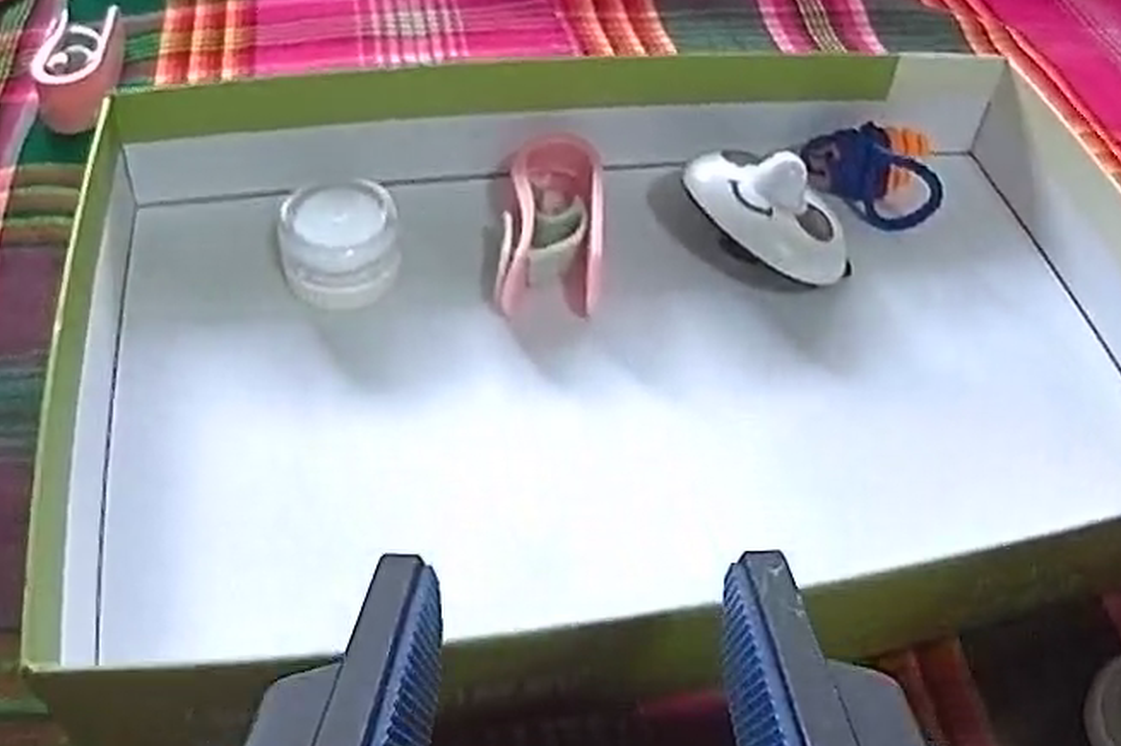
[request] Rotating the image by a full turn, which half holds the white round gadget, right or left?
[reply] right
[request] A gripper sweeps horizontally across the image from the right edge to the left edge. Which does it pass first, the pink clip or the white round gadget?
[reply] the white round gadget
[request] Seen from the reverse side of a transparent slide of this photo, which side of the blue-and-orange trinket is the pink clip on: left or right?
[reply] right
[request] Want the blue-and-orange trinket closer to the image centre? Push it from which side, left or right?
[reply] right
